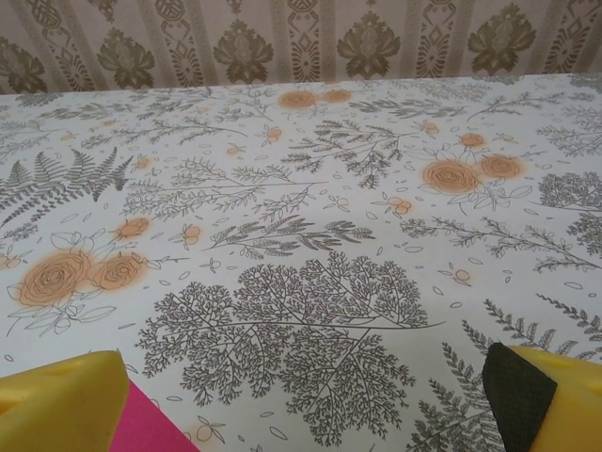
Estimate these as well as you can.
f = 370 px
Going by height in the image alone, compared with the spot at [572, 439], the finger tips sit higher.
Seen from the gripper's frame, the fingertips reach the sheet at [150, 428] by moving 7.0 cm to the left, 8.2 cm down and 4.2 cm forward.
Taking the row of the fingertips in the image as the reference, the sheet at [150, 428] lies below it.
